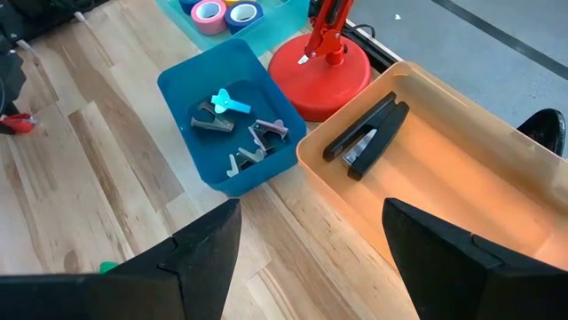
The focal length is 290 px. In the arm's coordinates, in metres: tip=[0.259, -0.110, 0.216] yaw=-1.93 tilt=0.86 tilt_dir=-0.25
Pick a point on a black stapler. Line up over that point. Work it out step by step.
Black stapler: pixel (368, 138)
Spot straight below the gripper: (326, 277)
Error right in the picture ≈ 0.059 m
Error up in the picture ≈ 0.153 m
Picture right, in the arm's axes = (cos(yaw), sin(yaw)) = (cos(-1.93), sin(-1.93)) = (-0.352, -0.936)
Picture up, in the arm's axes = (-sin(yaw), cos(yaw)) = (0.936, -0.352)
Move = error right × picture right + error up × picture up = 0.059 × (-0.352, -0.936) + 0.153 × (0.936, -0.352) = (0.122, -0.109) m
Target = tip + move = (0.259, -0.110) + (0.122, -0.109) = (0.381, -0.219) m
Distance to move = √(0.122² + (-0.109)²) = 0.164 m
Already lined up (within 0.02 m)? 0.164 ≥ 0.02, so no
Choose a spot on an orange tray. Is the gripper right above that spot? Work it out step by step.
Orange tray: pixel (461, 178)
Spot straight below the gripper: (326, 277)
Error right in the picture ≈ 0.167 m
Error up in the picture ≈ 0.108 m
Picture right, in the arm's axes = (cos(yaw), sin(yaw)) = (cos(-1.93), sin(-1.93)) = (-0.352, -0.936)
Picture up, in the arm's axes = (-sin(yaw), cos(yaw)) = (0.936, -0.352)
Move = error right × picture right + error up × picture up = 0.167 × (-0.352, -0.936) + 0.108 × (0.936, -0.352) = (0.042, -0.194) m
Target = tip + move = (0.259, -0.110) + (0.042, -0.194) = (0.301, -0.304) m
Distance to move = √(0.042² + (-0.194)²) = 0.198 m
Lined up (within 0.02 m)? 0.198 ≥ 0.02, so no
